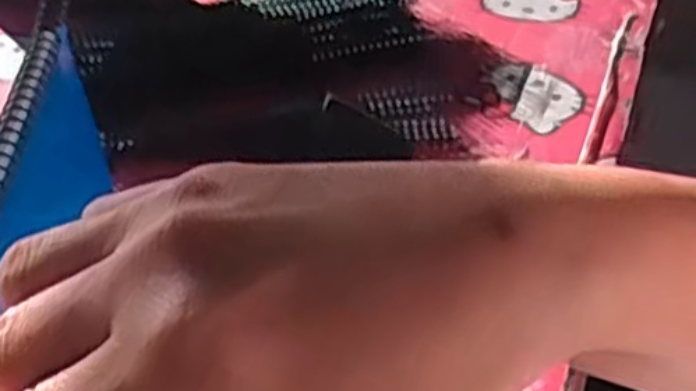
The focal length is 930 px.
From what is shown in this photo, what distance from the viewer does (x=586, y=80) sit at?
2.264ft

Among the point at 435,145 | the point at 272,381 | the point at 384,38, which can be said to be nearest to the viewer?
the point at 272,381

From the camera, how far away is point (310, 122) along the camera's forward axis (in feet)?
2.006

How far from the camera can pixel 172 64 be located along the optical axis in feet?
2.427

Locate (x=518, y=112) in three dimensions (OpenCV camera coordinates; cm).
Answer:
(12.0, -5.9, 66.4)

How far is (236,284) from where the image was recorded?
0.535 feet

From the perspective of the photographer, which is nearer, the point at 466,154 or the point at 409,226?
the point at 409,226

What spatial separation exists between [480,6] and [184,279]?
0.655m

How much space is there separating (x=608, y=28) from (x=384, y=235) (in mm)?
615

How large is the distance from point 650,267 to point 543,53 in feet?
1.758

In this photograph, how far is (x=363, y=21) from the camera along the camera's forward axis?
71.3cm

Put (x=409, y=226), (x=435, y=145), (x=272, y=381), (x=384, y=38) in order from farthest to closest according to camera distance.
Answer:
(x=384, y=38) → (x=435, y=145) → (x=409, y=226) → (x=272, y=381)

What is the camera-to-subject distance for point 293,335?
163mm

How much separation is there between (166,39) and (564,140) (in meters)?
0.322

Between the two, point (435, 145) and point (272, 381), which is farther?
point (435, 145)

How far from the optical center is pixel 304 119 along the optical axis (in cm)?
61.4

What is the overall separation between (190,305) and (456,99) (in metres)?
0.530

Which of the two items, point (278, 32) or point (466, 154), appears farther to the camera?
point (278, 32)

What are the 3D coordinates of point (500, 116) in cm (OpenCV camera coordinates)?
(10.6, -5.6, 65.7)

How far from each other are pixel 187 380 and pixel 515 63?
0.586 meters

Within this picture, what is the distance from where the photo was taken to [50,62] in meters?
0.351

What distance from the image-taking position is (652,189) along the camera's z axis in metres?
0.226

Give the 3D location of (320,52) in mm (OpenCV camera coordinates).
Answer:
(-21, -108, 695)
